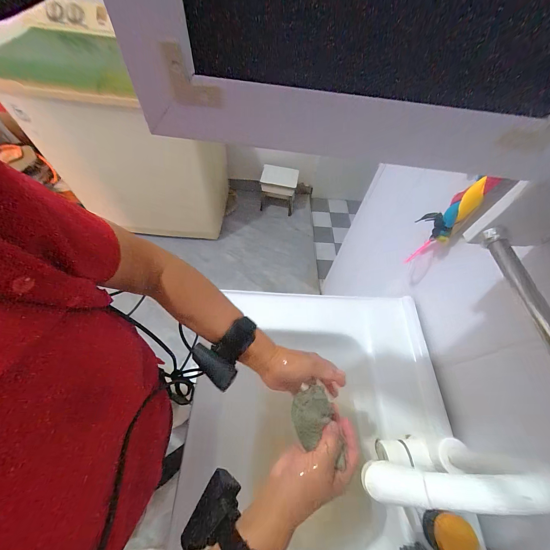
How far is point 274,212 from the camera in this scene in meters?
1.776

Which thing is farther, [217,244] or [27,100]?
[217,244]

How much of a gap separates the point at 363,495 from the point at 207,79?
0.633 meters

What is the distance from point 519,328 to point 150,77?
537 millimetres

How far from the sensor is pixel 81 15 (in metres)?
0.893

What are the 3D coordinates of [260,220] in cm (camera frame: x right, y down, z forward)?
(-10.2, -39.2, 175.9)

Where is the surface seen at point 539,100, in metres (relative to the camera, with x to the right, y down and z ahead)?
(0.186, -0.123, 0.171)

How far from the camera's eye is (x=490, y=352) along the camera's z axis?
1.295 ft

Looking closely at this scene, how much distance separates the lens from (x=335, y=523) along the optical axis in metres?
0.421

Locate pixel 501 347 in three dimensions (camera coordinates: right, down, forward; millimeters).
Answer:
(354, 113, 381)

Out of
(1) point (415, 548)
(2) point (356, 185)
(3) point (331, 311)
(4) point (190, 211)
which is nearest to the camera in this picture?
(1) point (415, 548)

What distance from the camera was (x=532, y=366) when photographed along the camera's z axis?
0.356 m

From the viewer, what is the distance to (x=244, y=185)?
1.765 m

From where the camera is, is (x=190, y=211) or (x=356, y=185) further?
(x=356, y=185)

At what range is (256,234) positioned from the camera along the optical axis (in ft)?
5.564

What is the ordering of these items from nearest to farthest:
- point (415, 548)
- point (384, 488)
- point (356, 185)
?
point (384, 488) < point (415, 548) < point (356, 185)

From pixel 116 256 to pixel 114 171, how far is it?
1037 millimetres

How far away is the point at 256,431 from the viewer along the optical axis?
1.668 feet

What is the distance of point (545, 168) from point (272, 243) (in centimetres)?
147.9

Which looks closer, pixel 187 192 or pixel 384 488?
pixel 384 488

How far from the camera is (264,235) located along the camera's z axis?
5.566ft

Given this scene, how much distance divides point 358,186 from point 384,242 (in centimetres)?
82.0

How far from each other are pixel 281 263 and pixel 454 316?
3.842 feet
